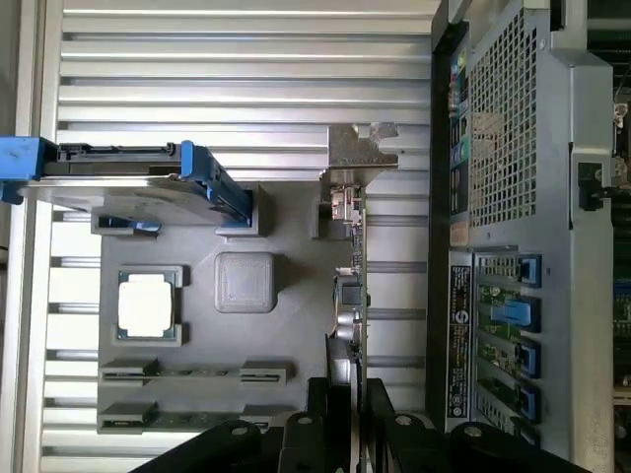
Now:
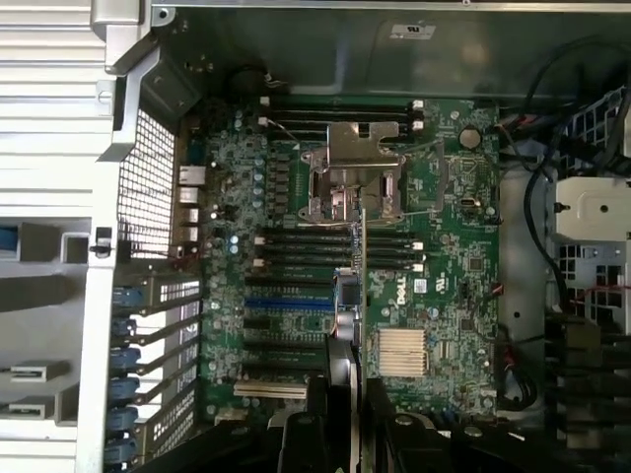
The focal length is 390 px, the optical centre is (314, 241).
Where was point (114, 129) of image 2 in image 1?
[552, 29]
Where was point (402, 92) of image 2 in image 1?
out of view
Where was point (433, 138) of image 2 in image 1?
out of view
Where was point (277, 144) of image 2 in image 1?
hidden
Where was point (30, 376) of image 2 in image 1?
[263, 382]
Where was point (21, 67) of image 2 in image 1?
out of view
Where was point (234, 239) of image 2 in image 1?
hidden
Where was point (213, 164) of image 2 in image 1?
hidden
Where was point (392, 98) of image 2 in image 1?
out of view
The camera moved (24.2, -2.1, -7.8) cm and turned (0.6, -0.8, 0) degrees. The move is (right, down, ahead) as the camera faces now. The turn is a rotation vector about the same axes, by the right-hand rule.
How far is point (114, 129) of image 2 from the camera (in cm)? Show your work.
Same point in image 1: (552, 29)
Lens distortion: small
Without the rotation = (552, 29) rotated by (-0.6, 0.8, 0) degrees = (558, 32)
Parallax in x = 558 − 114 = 444 px
Pixels from centre = 558 − 314 = 244 px
Depth = (focal length × move right − pixels from centre × move ahead) ÷ parallax = (390 × 24.2 − 244 × (-7.8)) ÷ 444 = (9438 − (-1903.2)) ÷ 444 = 11341.2 ÷ 444 = 25.5 cm
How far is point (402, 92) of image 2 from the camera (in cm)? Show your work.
Same point in image 1: out of view, so can't triangulate
Estimated depth ≈ 37.6 cm
